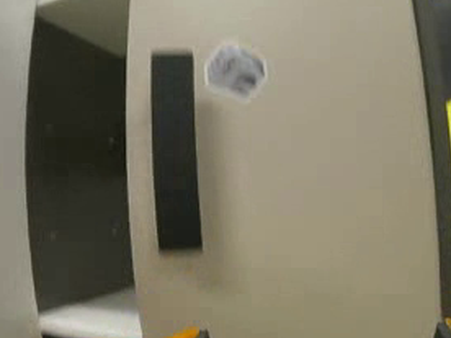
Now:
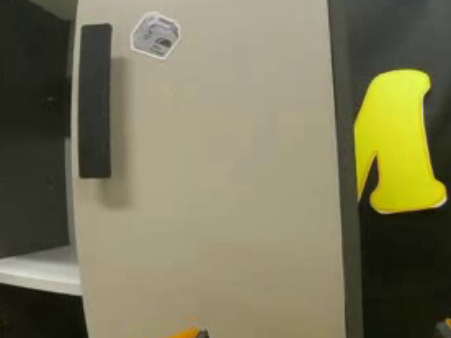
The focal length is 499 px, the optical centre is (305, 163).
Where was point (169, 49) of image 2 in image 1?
[254, 86]
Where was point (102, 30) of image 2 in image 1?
[180, 60]
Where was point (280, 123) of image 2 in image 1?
[376, 166]
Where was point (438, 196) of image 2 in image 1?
out of view
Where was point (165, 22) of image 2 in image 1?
[246, 54]
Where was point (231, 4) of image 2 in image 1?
[315, 37]
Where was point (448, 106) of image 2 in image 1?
out of view
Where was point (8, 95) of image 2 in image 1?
[67, 129]
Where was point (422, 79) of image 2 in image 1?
out of view
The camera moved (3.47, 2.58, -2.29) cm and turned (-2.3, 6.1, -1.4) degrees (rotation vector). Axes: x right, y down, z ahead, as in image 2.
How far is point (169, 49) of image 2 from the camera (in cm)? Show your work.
Match in image 1: (254, 86)
Lens distortion: too large to triangulate
Estimated depth ≈ 40.9 cm
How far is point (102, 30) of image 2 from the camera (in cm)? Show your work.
Match in image 1: (180, 60)
Lens distortion: too large to triangulate
Estimated depth ≈ 39.8 cm
